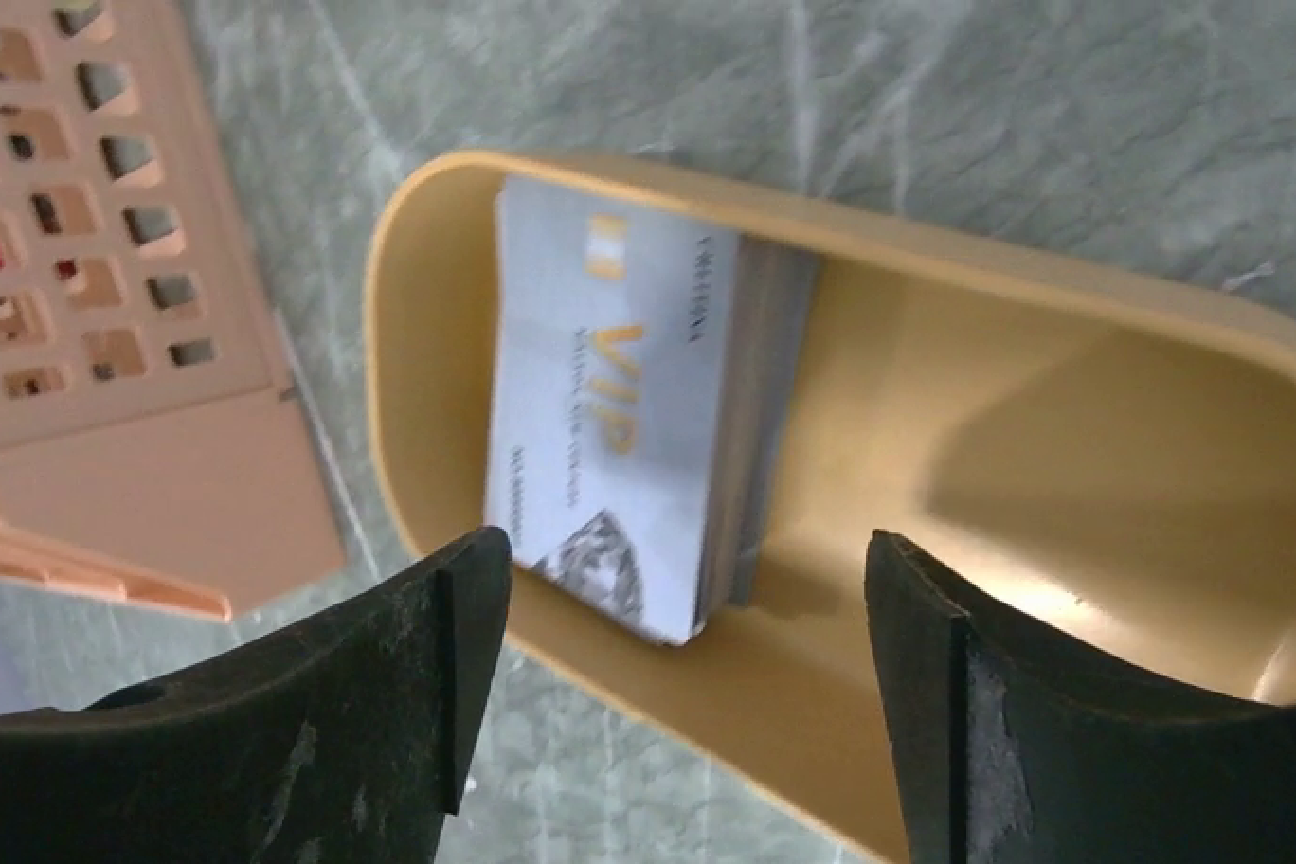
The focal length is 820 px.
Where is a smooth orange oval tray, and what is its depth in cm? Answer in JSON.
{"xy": [1037, 285], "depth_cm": 9.9}
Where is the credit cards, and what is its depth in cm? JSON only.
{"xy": [630, 425], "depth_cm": 15.9}
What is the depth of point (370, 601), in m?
0.108
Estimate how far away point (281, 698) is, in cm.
7.6
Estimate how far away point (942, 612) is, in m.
0.099
